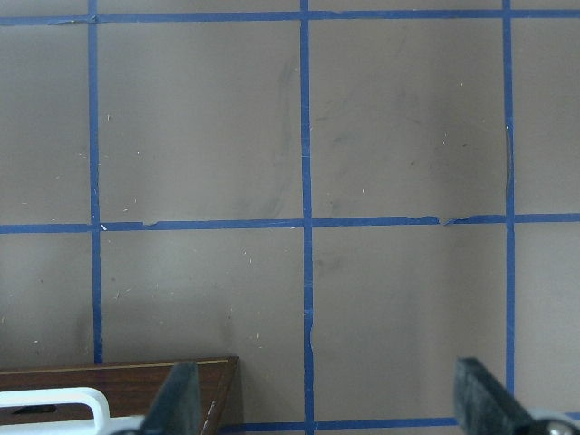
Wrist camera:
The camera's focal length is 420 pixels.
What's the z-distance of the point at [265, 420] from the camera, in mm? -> 492mm
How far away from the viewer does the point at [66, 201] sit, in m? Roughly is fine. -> 0.48m
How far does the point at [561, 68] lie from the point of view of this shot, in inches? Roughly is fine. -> 19in
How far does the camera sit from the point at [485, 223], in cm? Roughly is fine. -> 49cm
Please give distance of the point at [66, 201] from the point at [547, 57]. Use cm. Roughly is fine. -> 58cm
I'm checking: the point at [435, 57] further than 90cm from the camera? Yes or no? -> No
